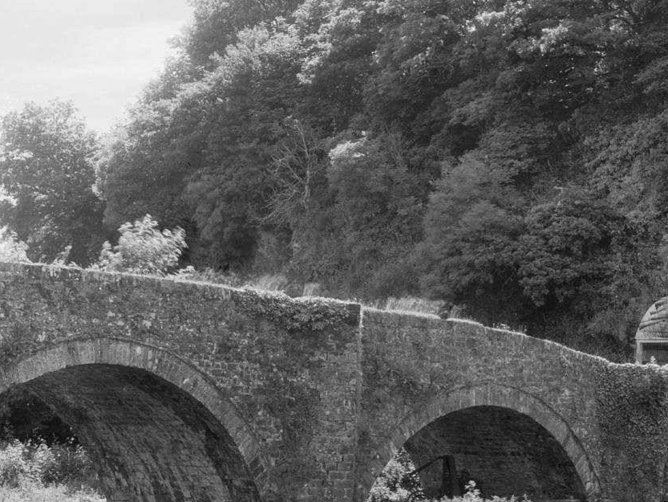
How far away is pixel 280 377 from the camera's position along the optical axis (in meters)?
19.0

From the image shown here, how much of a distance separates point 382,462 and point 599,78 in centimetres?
1870

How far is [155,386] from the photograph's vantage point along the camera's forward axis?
18038 millimetres

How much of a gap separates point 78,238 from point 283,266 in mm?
11529

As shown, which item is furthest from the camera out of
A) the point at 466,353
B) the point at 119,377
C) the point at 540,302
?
the point at 540,302

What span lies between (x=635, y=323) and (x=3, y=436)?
1668cm

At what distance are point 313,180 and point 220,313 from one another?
24.1m

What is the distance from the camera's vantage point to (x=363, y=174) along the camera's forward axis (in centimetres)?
3915

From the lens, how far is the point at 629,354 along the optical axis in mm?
31816

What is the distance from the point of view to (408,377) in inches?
821

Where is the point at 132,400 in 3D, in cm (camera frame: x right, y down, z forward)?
(-295, 218, 1885)

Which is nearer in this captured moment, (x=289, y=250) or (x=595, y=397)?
(x=595, y=397)

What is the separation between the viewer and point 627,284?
3227 centimetres

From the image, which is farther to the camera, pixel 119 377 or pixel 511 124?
pixel 511 124

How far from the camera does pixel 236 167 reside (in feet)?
144

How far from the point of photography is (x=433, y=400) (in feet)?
69.2

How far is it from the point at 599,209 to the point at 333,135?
11.7 meters

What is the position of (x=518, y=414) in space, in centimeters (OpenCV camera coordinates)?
(320, 283, 2250)

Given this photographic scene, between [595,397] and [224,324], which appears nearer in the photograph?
[224,324]

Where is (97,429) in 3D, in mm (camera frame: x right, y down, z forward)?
(-3699, 2778, 20043)

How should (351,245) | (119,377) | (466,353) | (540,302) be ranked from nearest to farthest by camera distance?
(119,377) < (466,353) < (540,302) < (351,245)

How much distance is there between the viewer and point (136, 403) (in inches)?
744

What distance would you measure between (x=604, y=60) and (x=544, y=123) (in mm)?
2262
